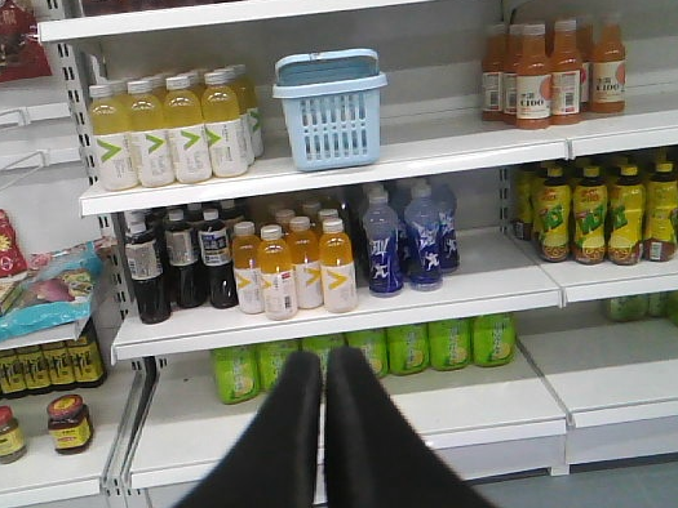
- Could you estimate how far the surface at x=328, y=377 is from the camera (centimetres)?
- The depth is 10.6 centimetres.
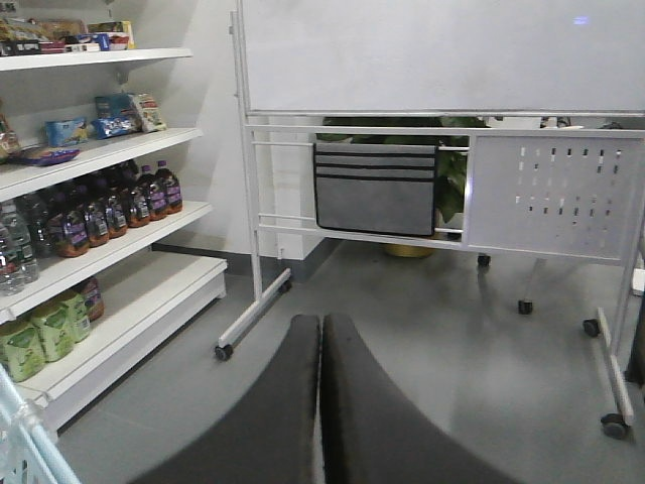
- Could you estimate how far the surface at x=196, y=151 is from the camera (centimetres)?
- The depth is 217.9 centimetres.
